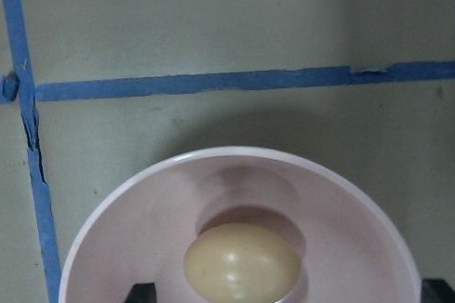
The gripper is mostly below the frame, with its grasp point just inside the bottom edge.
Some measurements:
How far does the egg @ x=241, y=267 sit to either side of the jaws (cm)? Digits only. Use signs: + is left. +1.8
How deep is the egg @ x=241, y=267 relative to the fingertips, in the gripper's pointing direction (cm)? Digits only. 4.3
